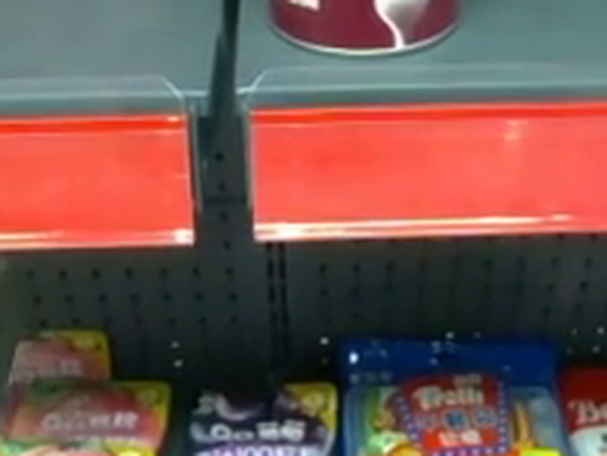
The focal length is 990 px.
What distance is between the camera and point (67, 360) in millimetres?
756

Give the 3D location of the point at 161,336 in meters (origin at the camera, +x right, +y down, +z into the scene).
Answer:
(-0.108, 0.087, 0.755)

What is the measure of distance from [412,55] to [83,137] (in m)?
0.108

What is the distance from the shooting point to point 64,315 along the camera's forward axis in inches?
29.13

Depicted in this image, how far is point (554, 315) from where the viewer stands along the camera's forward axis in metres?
0.749

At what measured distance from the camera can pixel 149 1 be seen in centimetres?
36.1

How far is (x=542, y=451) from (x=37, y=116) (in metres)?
0.475

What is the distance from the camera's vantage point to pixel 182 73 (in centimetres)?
31.5

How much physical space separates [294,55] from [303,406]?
43.4 centimetres

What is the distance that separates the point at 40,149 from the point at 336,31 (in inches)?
3.95

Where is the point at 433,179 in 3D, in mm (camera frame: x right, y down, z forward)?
(41, -14, 299)

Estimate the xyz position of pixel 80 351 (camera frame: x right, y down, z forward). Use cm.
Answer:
(-17.2, 9.9, 75.6)

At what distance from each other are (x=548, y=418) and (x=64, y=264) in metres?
0.367

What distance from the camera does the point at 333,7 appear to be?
0.318 metres

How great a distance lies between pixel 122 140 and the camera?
0.299 m

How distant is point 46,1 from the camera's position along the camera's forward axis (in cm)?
36.4

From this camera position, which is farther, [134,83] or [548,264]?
[548,264]

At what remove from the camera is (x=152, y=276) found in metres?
0.719
